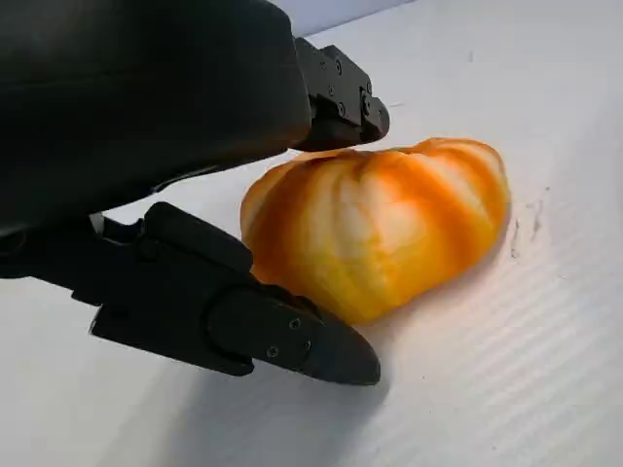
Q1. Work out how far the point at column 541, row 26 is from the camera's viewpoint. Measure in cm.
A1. about 24.7cm

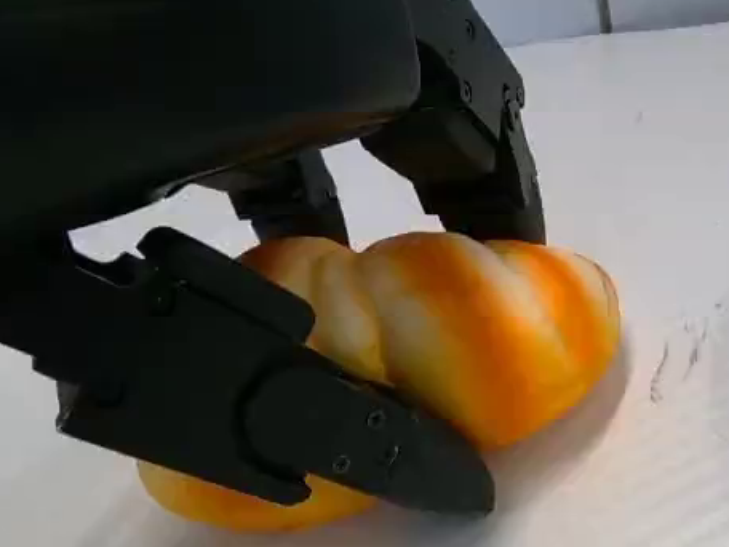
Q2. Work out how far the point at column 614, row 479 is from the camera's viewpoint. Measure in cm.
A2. about 12.4cm

